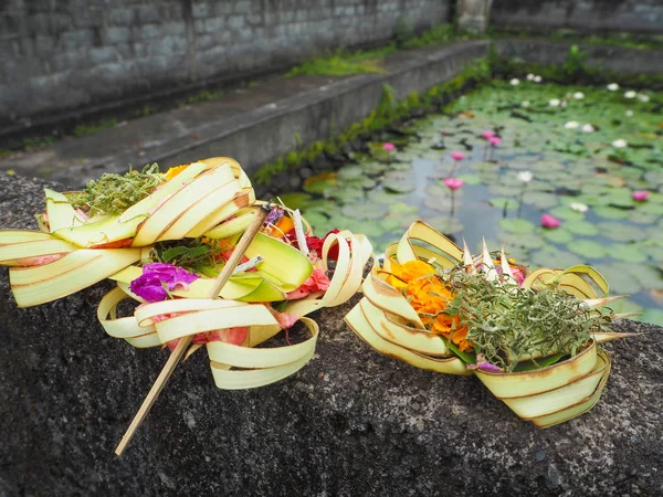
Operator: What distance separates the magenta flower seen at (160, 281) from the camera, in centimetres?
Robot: 47.0 cm.
